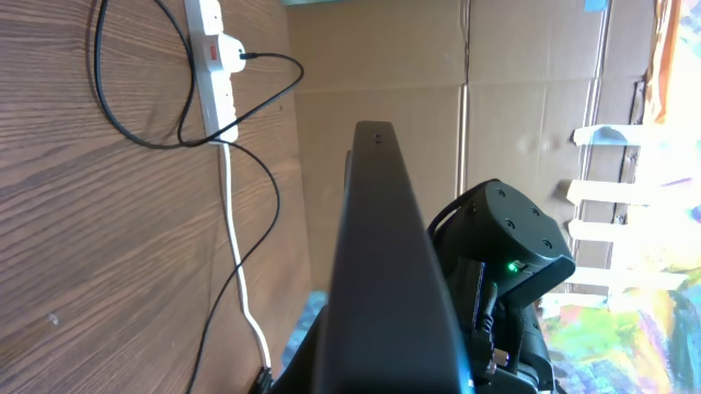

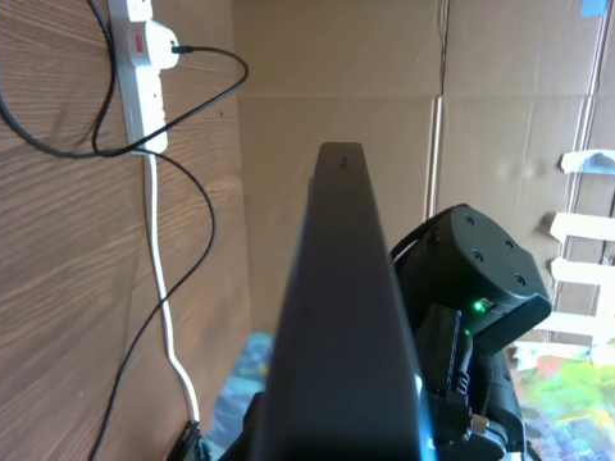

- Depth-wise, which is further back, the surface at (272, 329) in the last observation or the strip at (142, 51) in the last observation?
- The surface at (272, 329) in the last observation.
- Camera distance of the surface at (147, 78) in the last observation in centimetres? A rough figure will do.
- 51 centimetres.
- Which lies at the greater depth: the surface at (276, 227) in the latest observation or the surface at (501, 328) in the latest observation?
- The surface at (276, 227) in the latest observation.
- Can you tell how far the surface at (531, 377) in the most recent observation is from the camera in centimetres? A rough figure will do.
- 106 centimetres.
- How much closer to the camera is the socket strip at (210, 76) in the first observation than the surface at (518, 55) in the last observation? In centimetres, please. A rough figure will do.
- 34 centimetres.
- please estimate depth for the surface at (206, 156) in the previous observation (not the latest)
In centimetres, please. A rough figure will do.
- 53 centimetres.
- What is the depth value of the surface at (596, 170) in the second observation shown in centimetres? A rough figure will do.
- 89 centimetres.
